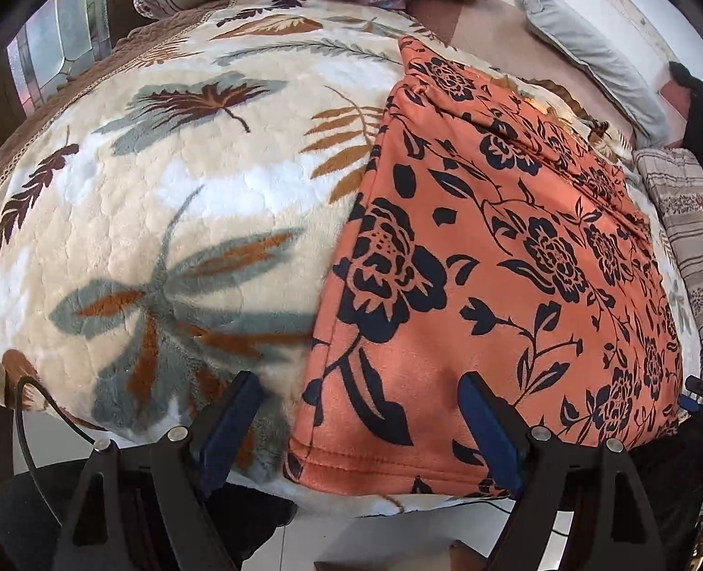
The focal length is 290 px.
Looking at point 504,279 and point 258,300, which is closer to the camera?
point 258,300

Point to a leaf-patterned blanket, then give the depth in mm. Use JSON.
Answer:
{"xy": [146, 199], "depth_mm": 128}

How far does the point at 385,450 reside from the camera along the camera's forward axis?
0.100m

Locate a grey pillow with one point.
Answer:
(588, 53)

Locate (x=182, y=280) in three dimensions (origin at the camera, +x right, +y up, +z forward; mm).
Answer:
(-77, 3, 116)

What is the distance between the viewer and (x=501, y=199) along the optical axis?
0.608ft

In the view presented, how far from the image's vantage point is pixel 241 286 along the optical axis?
0.392ft

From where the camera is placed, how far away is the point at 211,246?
0.409ft

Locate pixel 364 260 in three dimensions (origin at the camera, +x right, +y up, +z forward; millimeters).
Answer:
(6, 11, 126)

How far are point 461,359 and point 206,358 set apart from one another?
0.370ft

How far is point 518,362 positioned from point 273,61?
0.339 m

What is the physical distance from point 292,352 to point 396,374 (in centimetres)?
4.3

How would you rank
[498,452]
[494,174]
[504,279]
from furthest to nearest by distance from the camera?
[494,174] → [504,279] → [498,452]

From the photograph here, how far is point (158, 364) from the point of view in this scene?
0.334ft

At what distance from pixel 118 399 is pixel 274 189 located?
0.133 meters

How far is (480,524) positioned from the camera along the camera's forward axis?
1.539 ft

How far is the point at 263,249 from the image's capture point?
12.8 centimetres

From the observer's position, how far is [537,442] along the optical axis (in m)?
0.060

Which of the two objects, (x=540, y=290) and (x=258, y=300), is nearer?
(x=258, y=300)

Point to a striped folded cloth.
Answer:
(696, 255)
